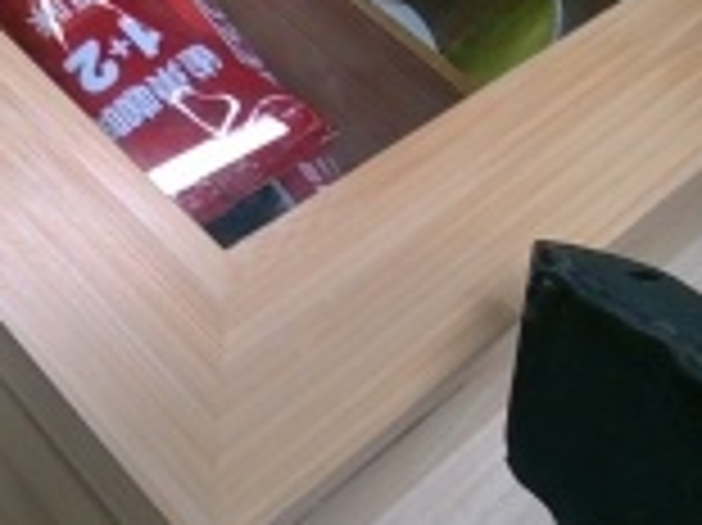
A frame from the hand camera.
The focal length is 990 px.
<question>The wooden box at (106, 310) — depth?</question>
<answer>9.3 cm</answer>
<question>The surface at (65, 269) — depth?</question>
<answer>9.5 cm</answer>
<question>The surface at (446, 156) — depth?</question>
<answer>11.8 cm</answer>
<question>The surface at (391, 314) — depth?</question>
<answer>10.3 cm</answer>
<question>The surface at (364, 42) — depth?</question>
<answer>15.3 cm</answer>
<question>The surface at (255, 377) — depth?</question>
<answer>9.4 cm</answer>
